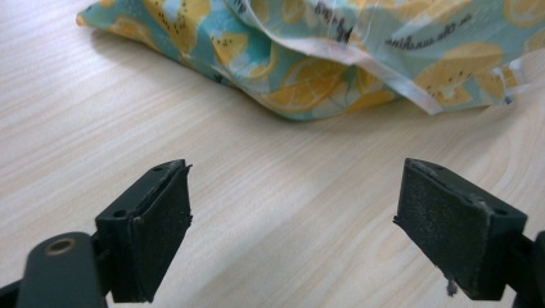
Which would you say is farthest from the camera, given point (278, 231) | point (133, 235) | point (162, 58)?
point (162, 58)

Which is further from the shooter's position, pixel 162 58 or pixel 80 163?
pixel 162 58

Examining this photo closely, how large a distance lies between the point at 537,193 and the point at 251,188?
0.545 feet

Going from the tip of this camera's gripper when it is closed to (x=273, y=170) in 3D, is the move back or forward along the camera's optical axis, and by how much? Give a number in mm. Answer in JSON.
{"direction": "forward", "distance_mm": 47}

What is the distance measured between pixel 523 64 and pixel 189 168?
0.269m

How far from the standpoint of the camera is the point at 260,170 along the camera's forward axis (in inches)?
6.30

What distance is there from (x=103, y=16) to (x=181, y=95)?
0.261 ft

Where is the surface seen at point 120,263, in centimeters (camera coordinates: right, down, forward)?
(-3.6, 2.6, 6.5)

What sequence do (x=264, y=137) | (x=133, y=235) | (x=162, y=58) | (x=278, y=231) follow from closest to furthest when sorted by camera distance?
1. (x=133, y=235)
2. (x=278, y=231)
3. (x=264, y=137)
4. (x=162, y=58)

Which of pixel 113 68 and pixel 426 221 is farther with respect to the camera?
pixel 113 68

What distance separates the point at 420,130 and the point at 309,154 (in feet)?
0.257

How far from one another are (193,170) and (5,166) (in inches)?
4.02

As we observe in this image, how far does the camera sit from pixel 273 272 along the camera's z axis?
131mm

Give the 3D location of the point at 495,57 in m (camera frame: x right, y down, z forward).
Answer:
(0.100, -0.044, 0.124)

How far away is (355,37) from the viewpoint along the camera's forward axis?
0.362ft

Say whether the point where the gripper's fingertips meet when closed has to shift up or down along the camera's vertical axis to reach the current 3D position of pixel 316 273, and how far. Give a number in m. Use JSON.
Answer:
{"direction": "down", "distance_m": 0.049}

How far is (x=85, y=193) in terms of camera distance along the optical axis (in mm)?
147

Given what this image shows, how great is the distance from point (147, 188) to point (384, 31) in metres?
0.103

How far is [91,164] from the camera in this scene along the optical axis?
6.14 inches

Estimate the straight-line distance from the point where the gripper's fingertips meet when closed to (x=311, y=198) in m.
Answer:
0.044

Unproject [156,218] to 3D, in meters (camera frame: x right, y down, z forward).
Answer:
(-0.031, 0.017, 0.074)

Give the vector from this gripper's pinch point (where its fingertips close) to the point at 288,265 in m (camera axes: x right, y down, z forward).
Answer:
(-0.002, 0.046, 0.020)

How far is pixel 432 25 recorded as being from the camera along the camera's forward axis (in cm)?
10.9

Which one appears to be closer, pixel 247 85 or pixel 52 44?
pixel 247 85

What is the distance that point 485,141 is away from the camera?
0.180m

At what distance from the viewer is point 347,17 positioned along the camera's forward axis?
10.7 centimetres

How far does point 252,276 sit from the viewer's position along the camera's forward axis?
13.0cm
